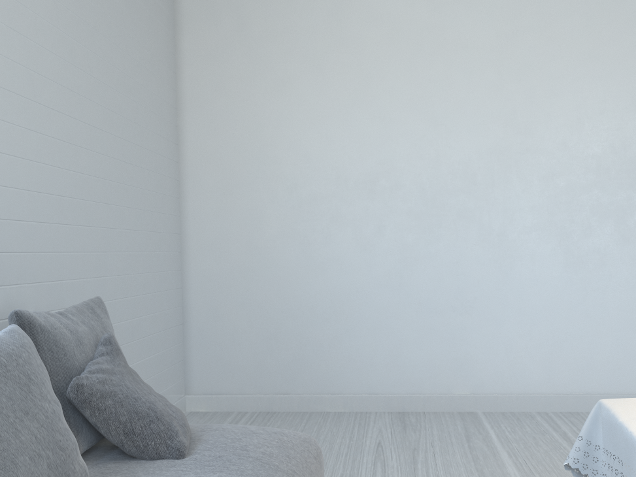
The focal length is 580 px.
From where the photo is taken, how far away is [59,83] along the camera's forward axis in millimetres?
3100

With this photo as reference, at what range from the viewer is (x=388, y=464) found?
340 cm

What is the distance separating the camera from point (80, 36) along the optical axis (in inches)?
131

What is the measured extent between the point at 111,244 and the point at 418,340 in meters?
2.40

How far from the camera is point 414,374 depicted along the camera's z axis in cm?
455

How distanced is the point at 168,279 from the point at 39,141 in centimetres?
181

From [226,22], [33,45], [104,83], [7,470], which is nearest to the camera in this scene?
[7,470]

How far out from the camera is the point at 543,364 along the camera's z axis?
14.5ft

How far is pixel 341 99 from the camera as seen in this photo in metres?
4.67

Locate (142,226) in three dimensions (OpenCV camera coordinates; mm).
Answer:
(-1226, -84, 4073)

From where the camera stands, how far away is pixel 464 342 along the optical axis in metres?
4.51

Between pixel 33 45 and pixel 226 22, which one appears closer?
pixel 33 45

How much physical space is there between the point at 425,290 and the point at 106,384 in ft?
9.55

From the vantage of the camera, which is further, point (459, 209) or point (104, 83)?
point (459, 209)

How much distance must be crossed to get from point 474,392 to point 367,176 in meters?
1.89

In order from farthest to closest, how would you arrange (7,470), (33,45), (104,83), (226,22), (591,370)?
(226,22) → (591,370) → (104,83) → (33,45) → (7,470)

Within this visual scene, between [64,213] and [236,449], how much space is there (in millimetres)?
1661

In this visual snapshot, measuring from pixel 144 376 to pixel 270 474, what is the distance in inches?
87.2

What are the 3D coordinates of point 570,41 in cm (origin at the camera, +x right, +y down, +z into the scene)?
(194, -151, 446)

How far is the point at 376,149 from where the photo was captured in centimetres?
462

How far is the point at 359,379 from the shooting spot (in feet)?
15.1

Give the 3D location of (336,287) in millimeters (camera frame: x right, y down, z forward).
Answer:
(147, 391, 4637)

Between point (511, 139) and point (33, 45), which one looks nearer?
point (33, 45)
